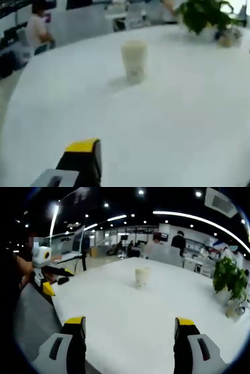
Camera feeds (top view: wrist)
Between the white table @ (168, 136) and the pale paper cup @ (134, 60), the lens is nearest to the white table.
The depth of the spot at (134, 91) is 40 centimeters.
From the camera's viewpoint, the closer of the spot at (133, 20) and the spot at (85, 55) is the spot at (85, 55).
